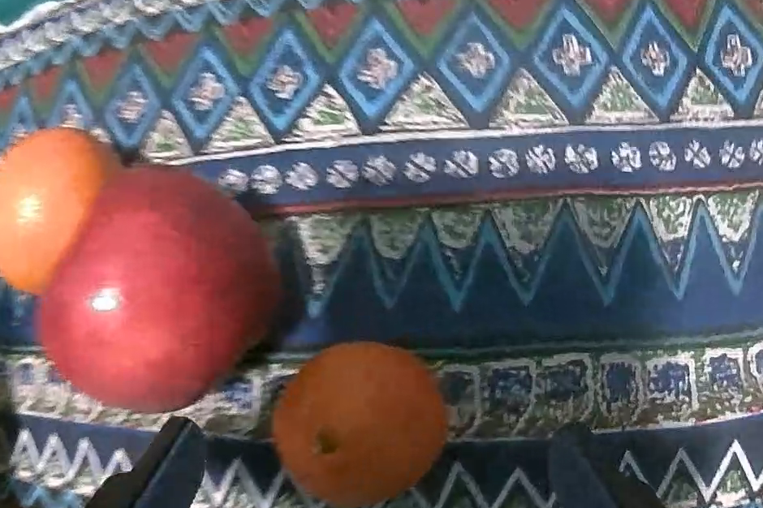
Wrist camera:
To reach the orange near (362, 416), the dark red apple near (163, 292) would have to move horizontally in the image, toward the right.
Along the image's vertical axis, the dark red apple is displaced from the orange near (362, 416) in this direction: up.
